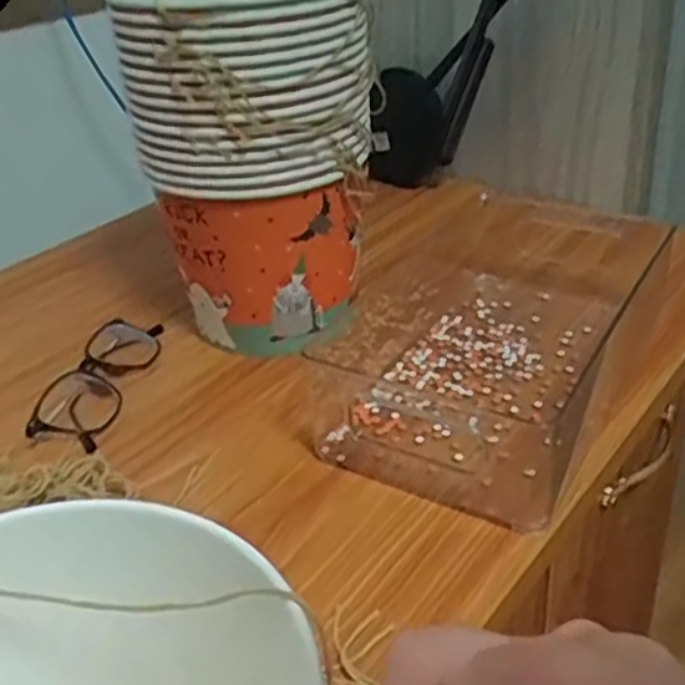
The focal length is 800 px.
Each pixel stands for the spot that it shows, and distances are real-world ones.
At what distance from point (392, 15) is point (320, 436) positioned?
50.7 centimetres

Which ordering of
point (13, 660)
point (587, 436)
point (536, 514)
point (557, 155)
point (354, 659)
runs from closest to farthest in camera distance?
point (13, 660), point (354, 659), point (536, 514), point (587, 436), point (557, 155)

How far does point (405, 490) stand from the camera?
0.457m

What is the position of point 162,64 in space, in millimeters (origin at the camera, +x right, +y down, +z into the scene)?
(-105, -163, 465)

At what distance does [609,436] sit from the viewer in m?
0.445

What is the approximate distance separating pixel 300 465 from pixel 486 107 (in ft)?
1.708

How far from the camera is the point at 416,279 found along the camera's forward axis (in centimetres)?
64.9

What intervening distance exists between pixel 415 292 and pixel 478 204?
8.6 cm

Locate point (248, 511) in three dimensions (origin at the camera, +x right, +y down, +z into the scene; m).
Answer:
(-0.055, 0.098, 0.470)

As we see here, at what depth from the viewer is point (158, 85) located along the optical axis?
0.474m

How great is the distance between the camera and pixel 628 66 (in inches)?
27.83

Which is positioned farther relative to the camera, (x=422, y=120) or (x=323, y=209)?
(x=422, y=120)

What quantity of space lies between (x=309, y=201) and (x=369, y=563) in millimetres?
231

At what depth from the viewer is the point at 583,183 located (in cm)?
79.6

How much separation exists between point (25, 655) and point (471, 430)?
29.8 centimetres

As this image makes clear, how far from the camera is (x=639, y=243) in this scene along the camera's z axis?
564 millimetres

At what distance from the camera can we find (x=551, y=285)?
64.4 cm

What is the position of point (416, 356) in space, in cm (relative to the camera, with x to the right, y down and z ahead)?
(5.2, 1.0, 56.6)

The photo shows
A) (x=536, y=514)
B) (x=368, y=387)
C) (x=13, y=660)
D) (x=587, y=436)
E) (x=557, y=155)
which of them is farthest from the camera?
(x=557, y=155)

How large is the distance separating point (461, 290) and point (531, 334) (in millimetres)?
76

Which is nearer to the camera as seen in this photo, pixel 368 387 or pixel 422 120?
pixel 368 387

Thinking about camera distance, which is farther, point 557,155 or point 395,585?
point 557,155

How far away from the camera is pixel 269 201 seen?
0.512 m
